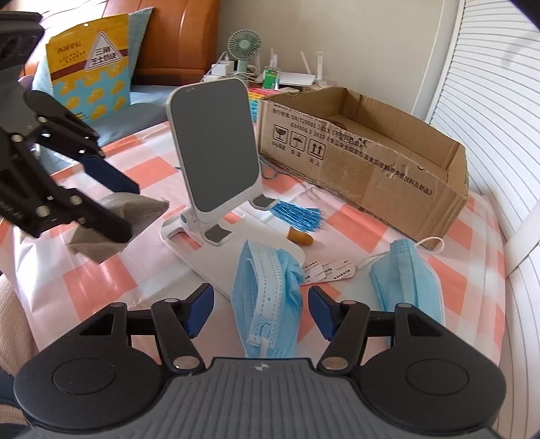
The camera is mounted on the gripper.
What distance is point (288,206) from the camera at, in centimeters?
24.8 cm.
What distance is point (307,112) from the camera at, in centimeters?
35.8 cm.
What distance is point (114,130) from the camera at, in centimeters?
53.9 cm.
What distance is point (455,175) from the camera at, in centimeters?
27.3 cm.
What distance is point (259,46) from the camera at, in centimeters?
59.6 cm.
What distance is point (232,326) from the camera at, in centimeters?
16.1 cm.
